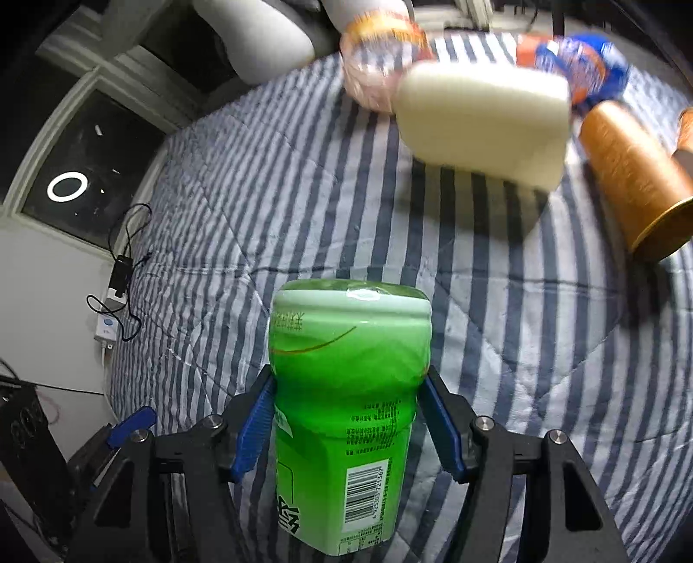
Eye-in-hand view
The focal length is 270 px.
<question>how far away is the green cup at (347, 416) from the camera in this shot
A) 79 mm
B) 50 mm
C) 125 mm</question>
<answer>A)</answer>
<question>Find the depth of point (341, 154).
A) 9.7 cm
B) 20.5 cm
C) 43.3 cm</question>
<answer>B)</answer>
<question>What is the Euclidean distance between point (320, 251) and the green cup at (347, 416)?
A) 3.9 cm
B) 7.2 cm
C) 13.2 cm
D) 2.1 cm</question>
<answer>C)</answer>
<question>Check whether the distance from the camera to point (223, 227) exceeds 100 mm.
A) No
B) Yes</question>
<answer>B)</answer>
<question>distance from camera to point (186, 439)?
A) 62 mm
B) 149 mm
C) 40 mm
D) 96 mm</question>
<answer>A)</answer>
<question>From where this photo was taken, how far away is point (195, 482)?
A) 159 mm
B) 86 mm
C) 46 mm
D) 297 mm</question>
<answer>C)</answer>
